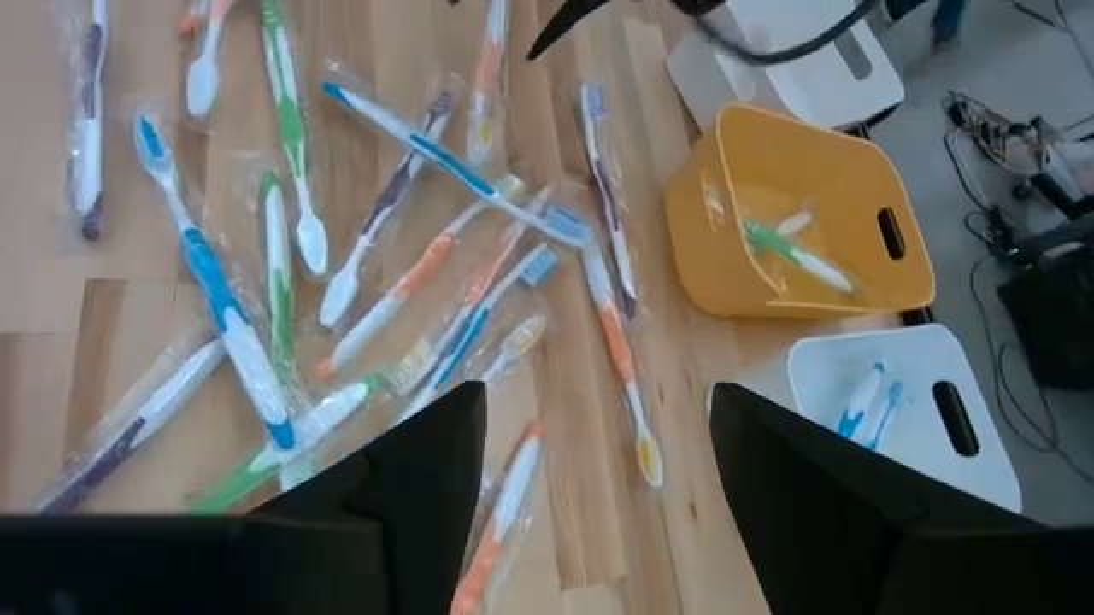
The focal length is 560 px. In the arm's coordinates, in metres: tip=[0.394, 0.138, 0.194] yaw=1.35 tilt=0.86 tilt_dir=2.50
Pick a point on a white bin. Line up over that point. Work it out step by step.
White bin: at (807, 378)
Where the gripper would land: (395, 492)
Offset right in the picture ≈ 0.306 m
Offset up in the picture ≈ 0.097 m
Picture right, in the arm's axes = (cos(yaw), sin(yaw)) = (cos(1.35), sin(1.35)) = (0.219, 0.976)
Picture up, in the arm's axes = (-sin(yaw), cos(yaw)) = (-0.976, 0.219)
Move = offset right * picture right + offset up * picture up = 0.306 * (0.219, 0.976) + 0.097 * (-0.976, 0.219) = (-0.028, 0.320) m
Goal = tip + move = (0.394, 0.138) + (-0.028, 0.320) = (0.366, 0.458) m
Distance to move = sqrt((-0.028)^2 + 0.320^2) = 0.321 m
Lined up to begin with (within 0.02 m)? 0.321 >= 0.02, so no
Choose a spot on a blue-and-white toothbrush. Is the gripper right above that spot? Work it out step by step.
Blue-and-white toothbrush: at (245, 349)
Where the gripper would land: (395, 492)
Offset right in the picture ≈ -0.078 m
Offset up in the picture ≈ 0.057 m
Picture right, in the arm's axes = (cos(yaw), sin(yaw)) = (cos(1.35), sin(1.35)) = (0.219, 0.976)
Picture up, in the arm's axes = (-sin(yaw), cos(yaw)) = (-0.976, 0.219)
Move = offset right * picture right + offset up * picture up = -0.078 * (0.219, 0.976) + 0.057 * (-0.976, 0.219) = (-0.073, -0.064) m
Goal = tip + move = (0.394, 0.138) + (-0.073, -0.064) = (0.321, 0.074) m
Distance to move = sqrt((-0.073)^2 + (-0.064)^2) = 0.097 m
Lined up (within 0.02 m)? 0.097 >= 0.02, so no
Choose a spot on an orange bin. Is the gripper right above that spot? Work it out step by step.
Orange bin: at (773, 168)
Where the gripper would land: (395, 492)
Offset right in the picture ≈ 0.274 m
Offset up in the picture ≈ 0.265 m
Picture right, in the arm's axes = (cos(yaw), sin(yaw)) = (cos(1.35), sin(1.35)) = (0.219, 0.976)
Picture up, in the arm's axes = (-sin(yaw), cos(yaw)) = (-0.976, 0.219)
Move = offset right * picture right + offset up * picture up = 0.274 * (0.219, 0.976) + 0.265 * (-0.976, 0.219) = (-0.199, 0.325) m
Goal = tip + move = (0.394, 0.138) + (-0.199, 0.325) = (0.195, 0.463) m
Distance to move = sqrt((-0.199)^2 + 0.325^2) = 0.381 m
Lined up (within 0.02 m)? 0.381 >= 0.02, so no
